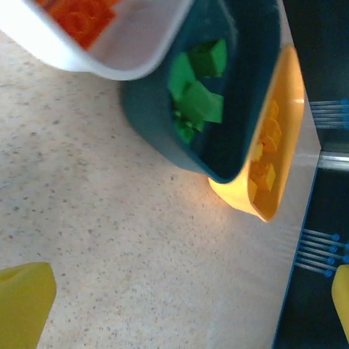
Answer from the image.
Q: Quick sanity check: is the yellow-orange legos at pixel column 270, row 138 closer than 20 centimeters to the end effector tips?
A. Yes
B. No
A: B
